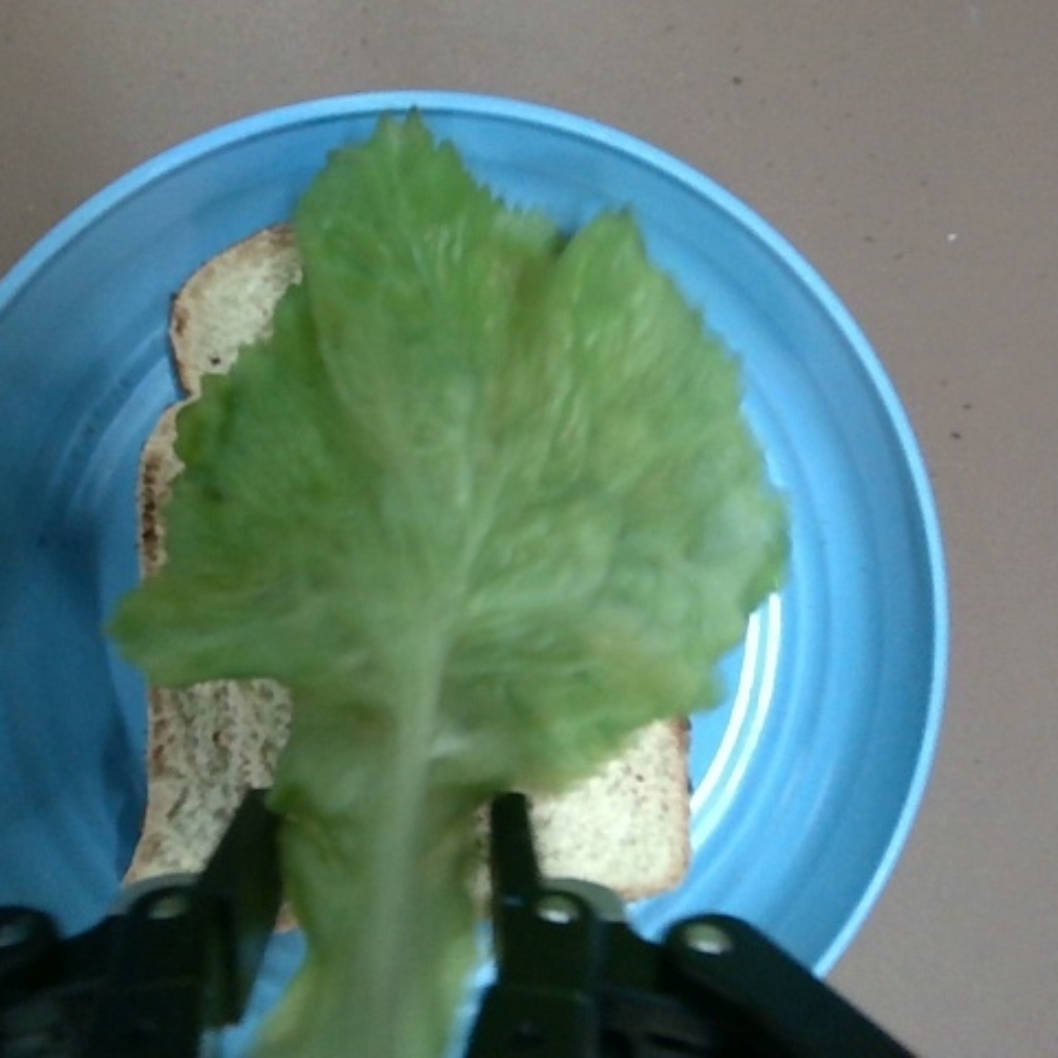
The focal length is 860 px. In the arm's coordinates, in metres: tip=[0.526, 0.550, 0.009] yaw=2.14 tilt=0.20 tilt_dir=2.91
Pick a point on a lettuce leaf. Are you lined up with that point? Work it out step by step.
Lettuce leaf: pixel (477, 512)
Spot straight below the gripper: (390, 843)
Gap right in the image: about 0.014 m
Gap up in the image: about 0.062 m
Image right, in the arm's axes = (cos(yaw), sin(yaw)) = (cos(2.14), sin(2.14)) = (-0.539, 0.842)
Image up, in the arm's axes = (-sin(yaw), cos(yaw)) = (-0.842, -0.539)
Move = gap right * image right + gap up * image up = 0.014 * (-0.539, 0.842) + 0.062 * (-0.842, -0.539) = (-0.060, -0.022) m
New position = tip + move = (0.526, 0.550) + (-0.060, -0.022) = (0.466, 0.528) m
Length of the move = sqrt((-0.060)^2 + (-0.022)^2) = 0.064 m
Lined up (within 0.02 m)? 0.064 >= 0.02, so no
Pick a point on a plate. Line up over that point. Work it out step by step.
Plate: pixel (3, 699)
Spot straight below the gripper: (390, 843)
Gap right in the image: about -0.072 m
Gap up in the image: about 0.028 m
Image right, in the arm's axes = (cos(yaw), sin(yaw)) = (cos(2.14), sin(2.14)) = (-0.539, 0.842)
Image up, in the arm's axes = (-sin(yaw), cos(yaw)) = (-0.842, -0.539)
Move = gap right * image right + gap up * image up = -0.072 * (-0.539, 0.842) + 0.028 * (-0.842, -0.539) = (0.015, -0.076) m
New position = tip + move = (0.526, 0.550) + (0.015, -0.076) = (0.541, 0.474) m
Length of the move = sqrt(0.015^2 + (-0.076)^2) = 0.077 m
Lined up before the move (within 0.02 m)? 0.077 >= 0.02, so no
